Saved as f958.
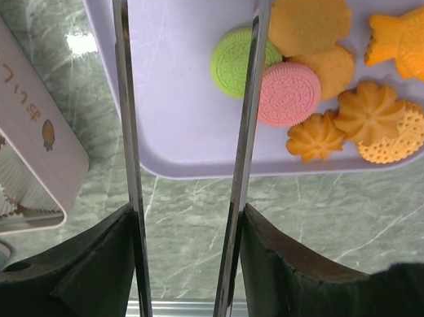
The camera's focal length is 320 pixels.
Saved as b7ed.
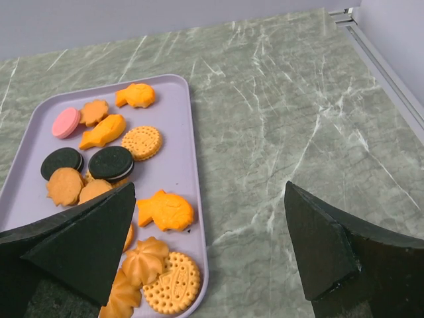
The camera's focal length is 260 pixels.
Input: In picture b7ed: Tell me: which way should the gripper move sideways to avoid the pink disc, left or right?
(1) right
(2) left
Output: 1
